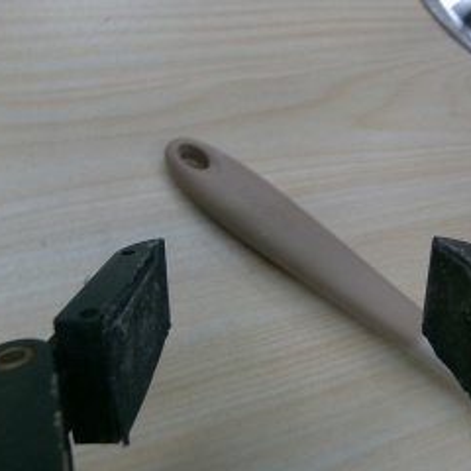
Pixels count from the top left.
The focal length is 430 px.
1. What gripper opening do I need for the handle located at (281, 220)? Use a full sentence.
Width-wise, the handle located at (281, 220) comes in at 0.023 m.
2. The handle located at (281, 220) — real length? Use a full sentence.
Taking its longest dimension, the handle located at (281, 220) measures about 0.123 m.
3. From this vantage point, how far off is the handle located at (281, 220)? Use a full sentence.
The estimated depth of the handle located at (281, 220) from the camera is 0.167 m.
